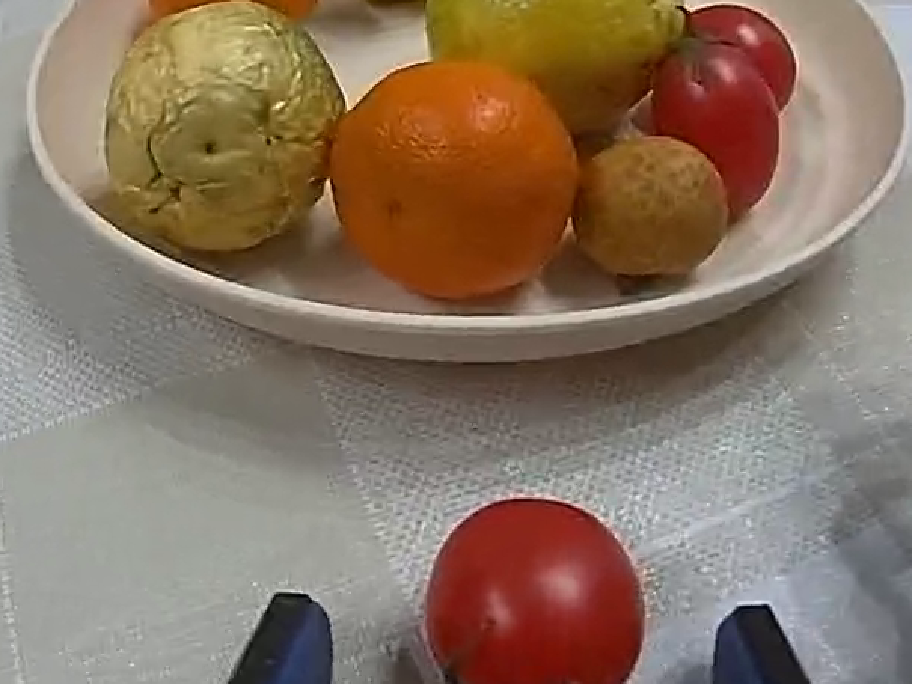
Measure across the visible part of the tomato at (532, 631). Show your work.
True span: about 3.1 cm
Endpoints: (428, 580), (628, 679)
Span in the image = sqrt((628 - 428)^2 + (679 - 580)^2) = 223 px
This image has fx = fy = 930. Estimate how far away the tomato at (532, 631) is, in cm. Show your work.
Distance from the camera = focal length * true span / span in the image = 930 * 3.1 / 223 = 12.9 cm
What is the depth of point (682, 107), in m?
0.203
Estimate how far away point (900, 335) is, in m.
0.198
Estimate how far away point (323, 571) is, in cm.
16.0
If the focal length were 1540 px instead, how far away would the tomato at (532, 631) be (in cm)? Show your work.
Distance from the camera = focal length * true span / span in the image = 1540 * 3.1 / 223 = 21.4 cm
